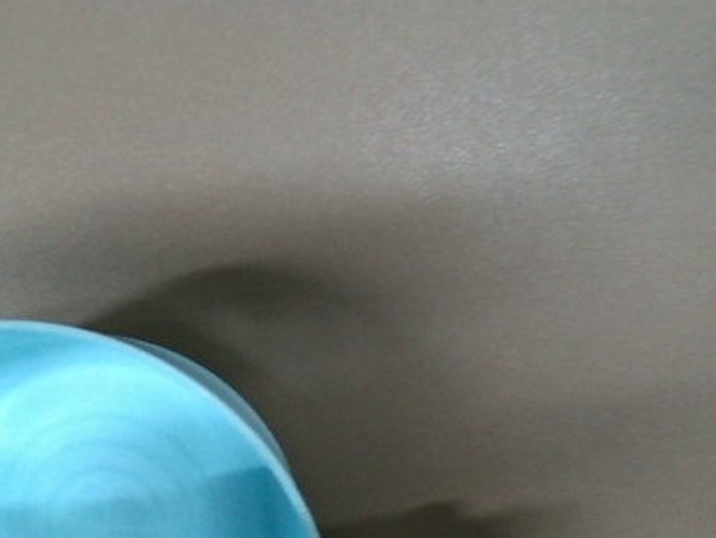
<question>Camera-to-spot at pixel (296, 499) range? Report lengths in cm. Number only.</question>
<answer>14.2</answer>
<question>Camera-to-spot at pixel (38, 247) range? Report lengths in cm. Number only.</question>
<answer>17.0</answer>
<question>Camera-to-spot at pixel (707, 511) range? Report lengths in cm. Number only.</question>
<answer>17.1</answer>
